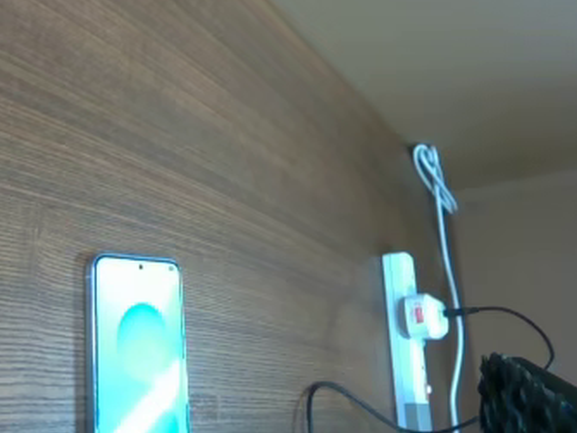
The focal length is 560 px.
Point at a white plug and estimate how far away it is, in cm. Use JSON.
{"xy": [424, 309], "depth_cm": 62.9}
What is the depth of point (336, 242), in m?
0.581
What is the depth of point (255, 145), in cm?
48.1
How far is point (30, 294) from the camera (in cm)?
26.5
